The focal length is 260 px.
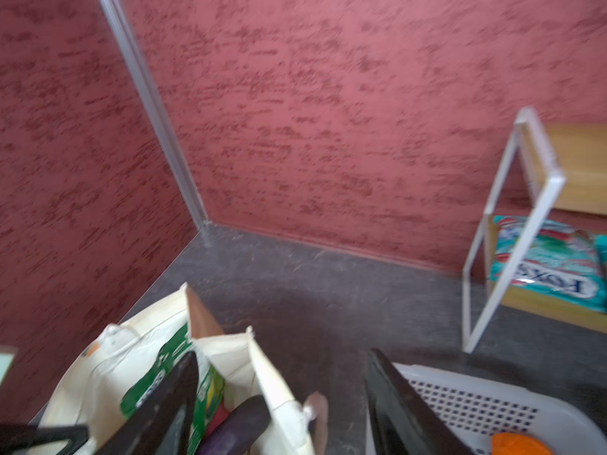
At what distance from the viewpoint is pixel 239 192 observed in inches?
30.47

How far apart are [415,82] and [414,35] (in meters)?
0.064

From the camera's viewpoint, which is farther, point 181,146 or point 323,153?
point 181,146

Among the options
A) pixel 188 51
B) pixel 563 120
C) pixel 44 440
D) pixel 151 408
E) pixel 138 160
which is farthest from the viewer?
pixel 138 160

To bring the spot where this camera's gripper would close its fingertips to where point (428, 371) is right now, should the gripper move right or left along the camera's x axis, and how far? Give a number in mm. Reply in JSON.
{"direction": "right", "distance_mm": 193}

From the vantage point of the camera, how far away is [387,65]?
44.8 centimetres

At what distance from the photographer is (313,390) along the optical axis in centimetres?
49.2

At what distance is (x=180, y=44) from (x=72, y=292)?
594 mm

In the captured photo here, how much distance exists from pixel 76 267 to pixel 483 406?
2.683 feet

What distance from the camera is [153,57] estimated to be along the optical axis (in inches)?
23.05

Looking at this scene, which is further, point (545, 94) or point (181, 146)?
point (181, 146)

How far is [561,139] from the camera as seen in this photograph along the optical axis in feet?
1.296

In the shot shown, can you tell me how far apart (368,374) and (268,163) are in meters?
0.620

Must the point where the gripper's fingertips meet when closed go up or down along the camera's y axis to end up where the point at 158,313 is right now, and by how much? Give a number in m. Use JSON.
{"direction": "down", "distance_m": 0.054}

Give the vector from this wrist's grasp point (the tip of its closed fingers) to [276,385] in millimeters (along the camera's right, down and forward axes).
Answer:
(-18, 105, 172)

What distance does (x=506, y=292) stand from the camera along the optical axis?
1.388ft

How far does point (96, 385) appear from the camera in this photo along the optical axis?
276mm

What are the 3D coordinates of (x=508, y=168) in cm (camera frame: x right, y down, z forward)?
(35.9, -10.0, 49.1)

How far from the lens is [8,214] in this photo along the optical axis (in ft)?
1.396

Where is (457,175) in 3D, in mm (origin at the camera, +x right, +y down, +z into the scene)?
(295, -96, 530)

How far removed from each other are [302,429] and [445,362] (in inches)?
14.92

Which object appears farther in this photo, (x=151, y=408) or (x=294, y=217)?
(x=294, y=217)

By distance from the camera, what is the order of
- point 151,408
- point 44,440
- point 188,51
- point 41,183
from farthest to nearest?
point 188,51 → point 41,183 → point 44,440 → point 151,408

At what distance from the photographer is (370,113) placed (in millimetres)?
506

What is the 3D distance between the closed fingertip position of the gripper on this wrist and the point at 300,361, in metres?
0.482

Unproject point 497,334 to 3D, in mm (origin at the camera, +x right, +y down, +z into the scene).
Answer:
(373, 195, 547)

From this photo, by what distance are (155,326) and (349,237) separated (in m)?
0.529
